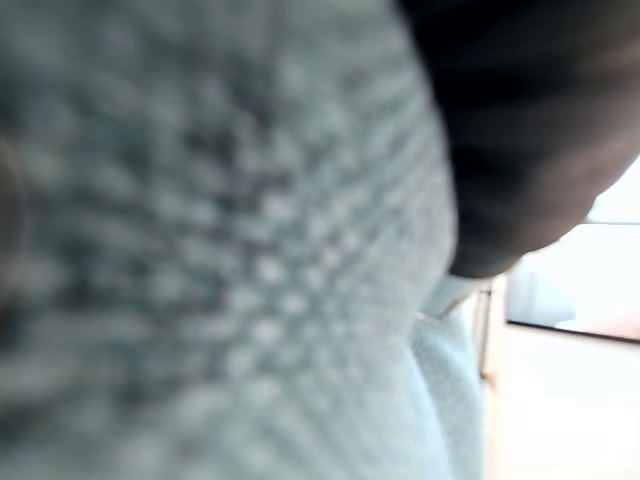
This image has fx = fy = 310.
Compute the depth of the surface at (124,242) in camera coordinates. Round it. 5 centimetres.
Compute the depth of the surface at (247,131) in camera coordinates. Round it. 5 centimetres.
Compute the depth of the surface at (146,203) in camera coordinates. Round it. 5 centimetres.
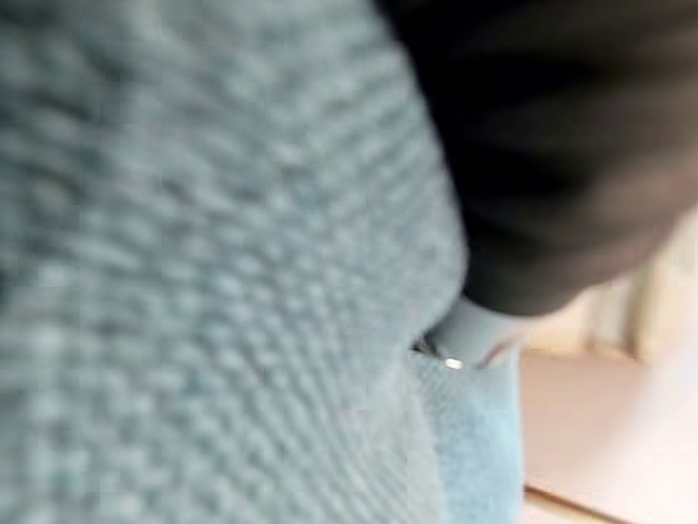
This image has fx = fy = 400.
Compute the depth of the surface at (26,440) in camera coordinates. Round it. 3 centimetres.
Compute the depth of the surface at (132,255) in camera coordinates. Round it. 4 centimetres.
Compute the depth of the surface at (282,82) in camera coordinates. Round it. 5 centimetres.
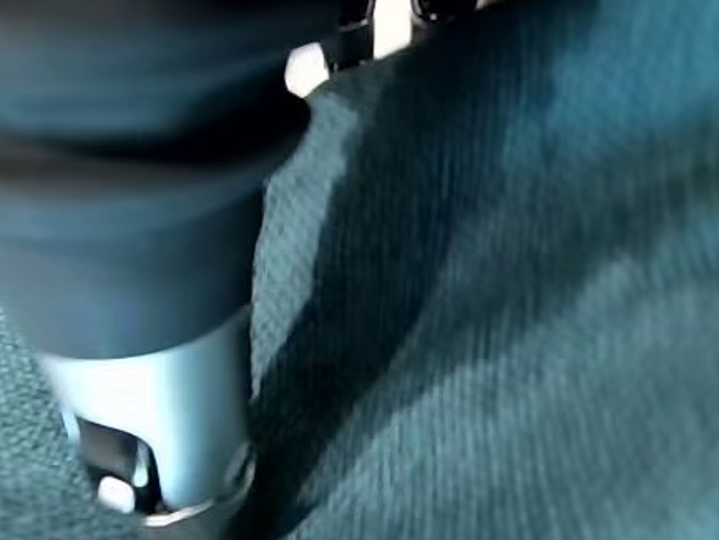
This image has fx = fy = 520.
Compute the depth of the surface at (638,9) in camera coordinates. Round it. 10 centimetres.
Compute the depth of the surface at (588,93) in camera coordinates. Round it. 10 centimetres.
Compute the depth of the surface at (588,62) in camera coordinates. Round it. 10 centimetres.
